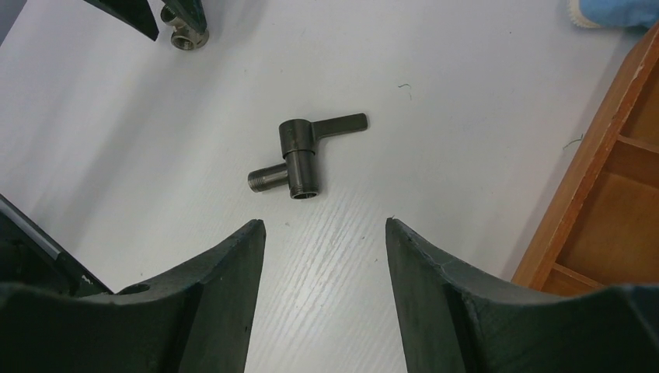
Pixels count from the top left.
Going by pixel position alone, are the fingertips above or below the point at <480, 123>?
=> Below
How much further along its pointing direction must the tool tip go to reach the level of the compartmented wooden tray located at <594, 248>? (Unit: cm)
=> About 2.8cm
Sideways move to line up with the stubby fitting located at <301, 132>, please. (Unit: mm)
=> Left by 21mm
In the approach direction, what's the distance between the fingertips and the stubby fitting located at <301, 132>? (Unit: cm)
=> About 13.5cm
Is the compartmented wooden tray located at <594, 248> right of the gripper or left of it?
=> Right
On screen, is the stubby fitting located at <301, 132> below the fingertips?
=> No
